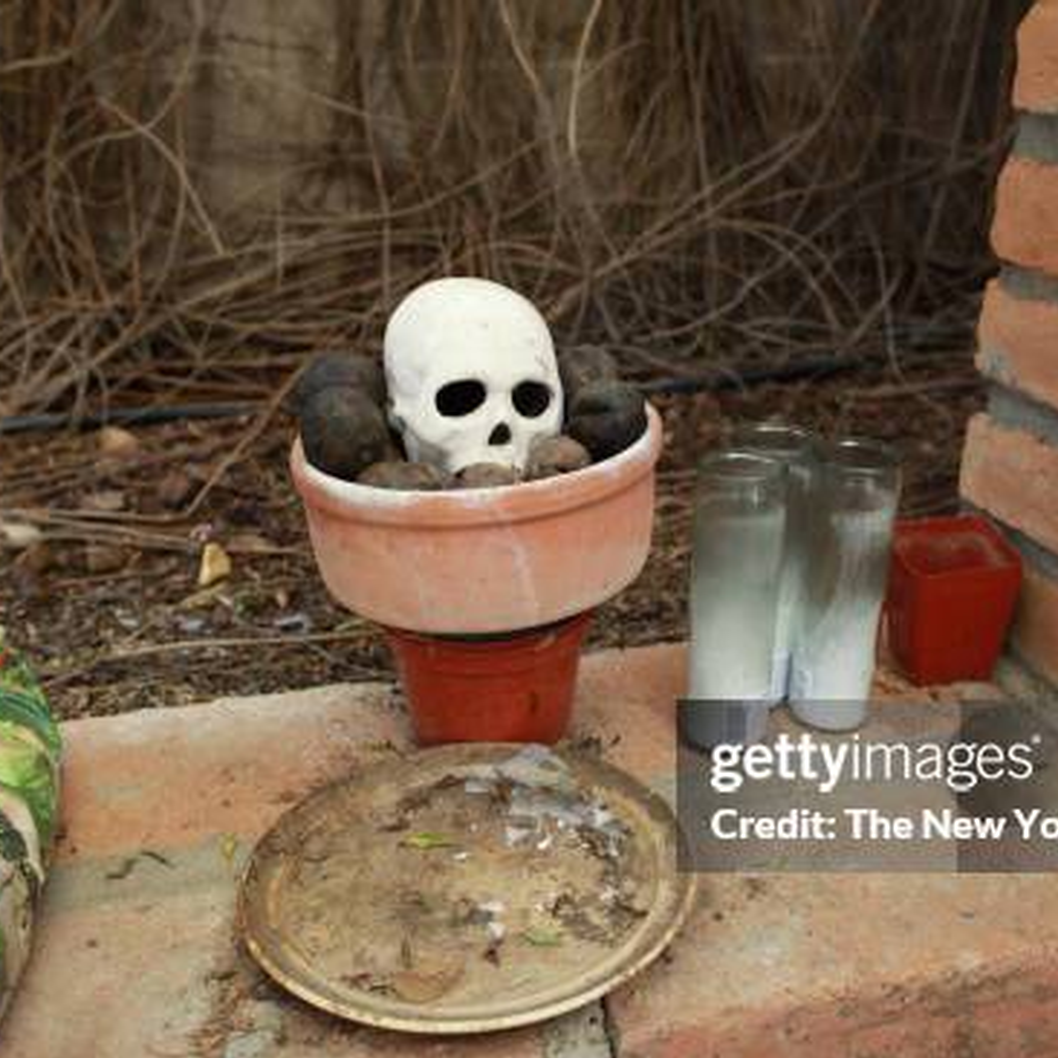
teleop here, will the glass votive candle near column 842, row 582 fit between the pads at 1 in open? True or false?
false
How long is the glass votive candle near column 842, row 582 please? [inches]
around 8.3 in
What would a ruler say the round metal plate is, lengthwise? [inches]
around 11.2 in
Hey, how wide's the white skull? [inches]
around 5.4 in
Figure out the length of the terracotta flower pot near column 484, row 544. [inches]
around 8.8 in
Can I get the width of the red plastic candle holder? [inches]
around 3.9 in
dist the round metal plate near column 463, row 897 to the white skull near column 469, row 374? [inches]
around 13.6 in
